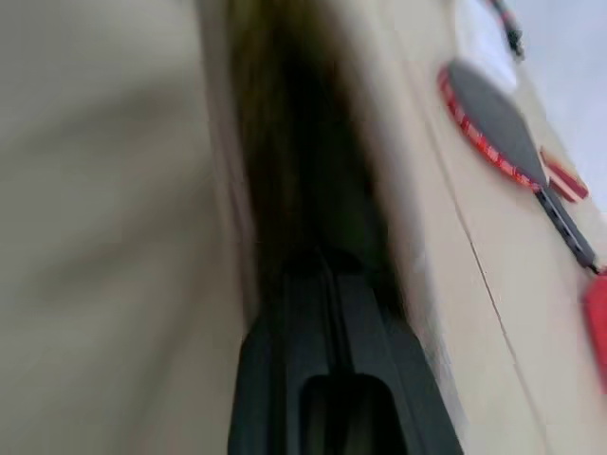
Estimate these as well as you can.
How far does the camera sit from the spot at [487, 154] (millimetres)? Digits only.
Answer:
347
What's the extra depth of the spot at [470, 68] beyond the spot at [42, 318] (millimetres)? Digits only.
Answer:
300
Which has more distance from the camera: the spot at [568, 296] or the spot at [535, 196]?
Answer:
spot at [535, 196]
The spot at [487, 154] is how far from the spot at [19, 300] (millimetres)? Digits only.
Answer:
362
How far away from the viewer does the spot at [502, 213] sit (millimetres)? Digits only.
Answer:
316
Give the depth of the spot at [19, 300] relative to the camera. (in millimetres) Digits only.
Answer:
110
